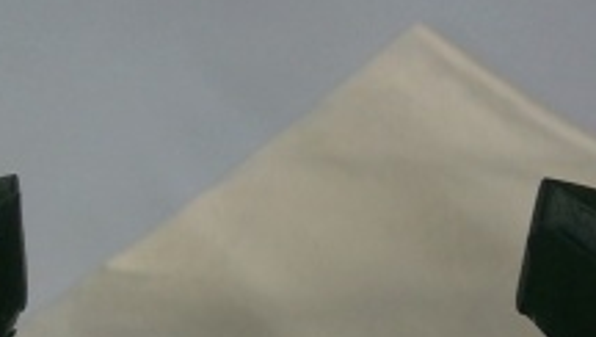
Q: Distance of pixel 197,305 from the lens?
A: About 19.3 cm from the camera.
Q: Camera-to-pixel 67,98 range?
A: 24.1 cm or so.
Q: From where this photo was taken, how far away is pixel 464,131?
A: Roughly 23.2 cm from the viewpoint.
